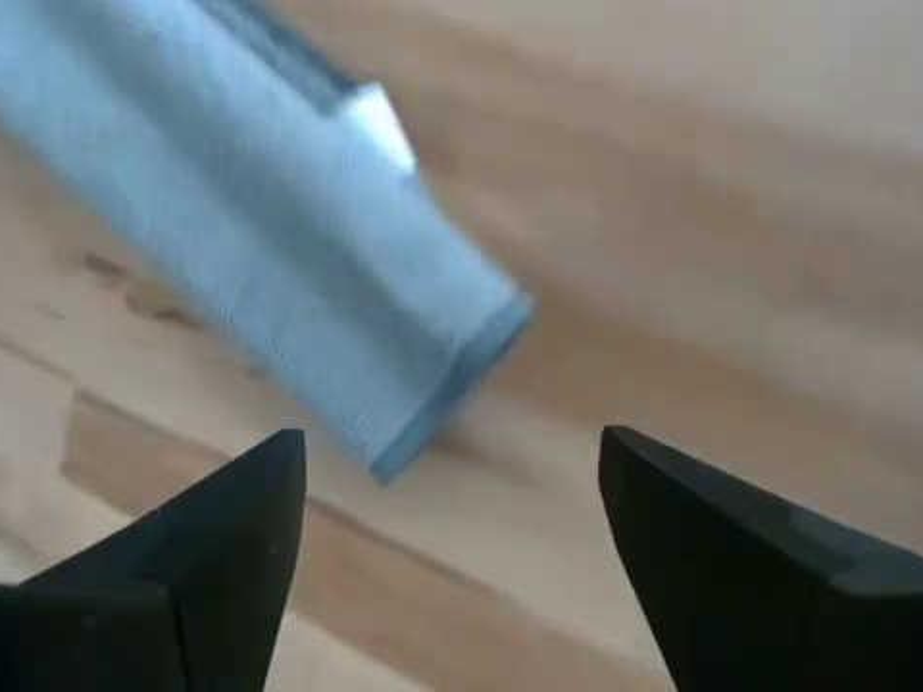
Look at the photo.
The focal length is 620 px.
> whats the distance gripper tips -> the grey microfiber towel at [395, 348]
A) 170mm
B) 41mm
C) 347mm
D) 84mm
B
